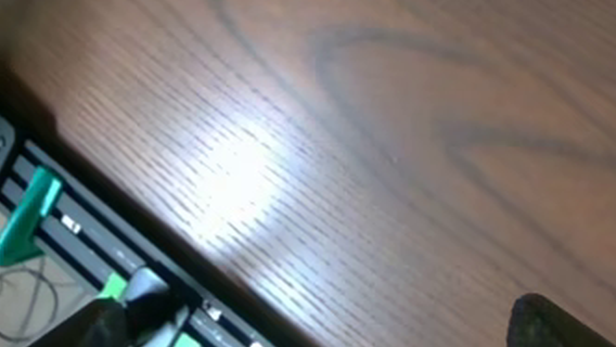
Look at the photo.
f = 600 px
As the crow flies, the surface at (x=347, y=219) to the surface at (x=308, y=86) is 86 mm.
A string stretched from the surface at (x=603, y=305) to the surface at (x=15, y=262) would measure 381 mm.
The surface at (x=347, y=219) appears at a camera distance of 373 mm.
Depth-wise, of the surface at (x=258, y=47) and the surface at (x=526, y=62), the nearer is the surface at (x=526, y=62).
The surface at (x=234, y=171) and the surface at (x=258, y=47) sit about 82 mm from each other.
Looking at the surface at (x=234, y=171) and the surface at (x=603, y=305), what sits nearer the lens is the surface at (x=603, y=305).
